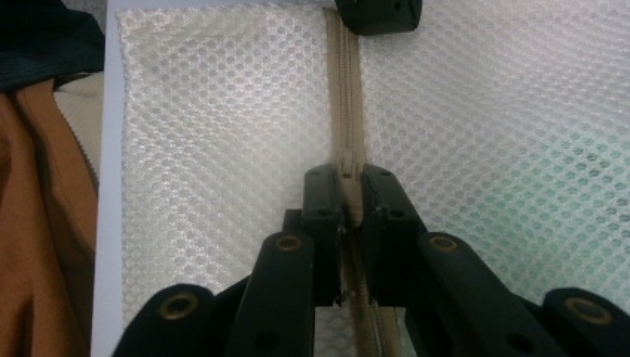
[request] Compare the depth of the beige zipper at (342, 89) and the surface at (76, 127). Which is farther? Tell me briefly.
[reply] Farther: the surface at (76, 127)
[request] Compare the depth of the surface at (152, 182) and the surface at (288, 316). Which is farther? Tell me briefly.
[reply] Farther: the surface at (152, 182)
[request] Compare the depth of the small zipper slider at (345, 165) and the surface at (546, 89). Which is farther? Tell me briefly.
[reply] Farther: the surface at (546, 89)
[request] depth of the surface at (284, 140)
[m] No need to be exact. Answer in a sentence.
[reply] It's roughly 0.12m from the lens.
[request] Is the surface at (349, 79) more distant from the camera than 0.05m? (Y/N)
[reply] Y
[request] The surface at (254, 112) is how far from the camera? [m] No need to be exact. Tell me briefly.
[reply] Somewhere near 0.12m.
